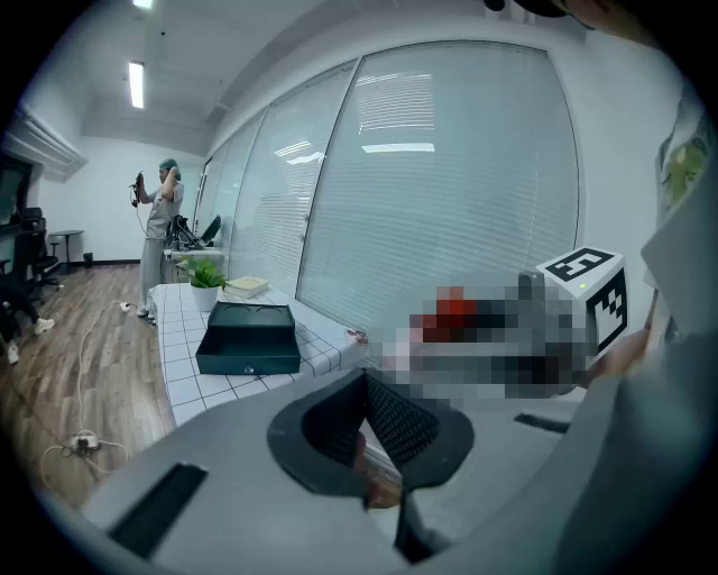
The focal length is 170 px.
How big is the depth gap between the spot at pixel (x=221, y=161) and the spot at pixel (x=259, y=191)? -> Taking the spot at pixel (x=259, y=191) as the reference, the spot at pixel (x=221, y=161) is farther away by 63 centimeters.
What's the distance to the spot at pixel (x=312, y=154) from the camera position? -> The spot at pixel (x=312, y=154) has a depth from the camera of 79 centimeters.
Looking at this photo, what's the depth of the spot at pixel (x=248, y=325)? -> The camera depth at the spot at pixel (x=248, y=325) is 42 centimeters.
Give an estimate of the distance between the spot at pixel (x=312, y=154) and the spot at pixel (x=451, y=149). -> From the spot at pixel (x=312, y=154) to the spot at pixel (x=451, y=149) it is 72 centimeters.
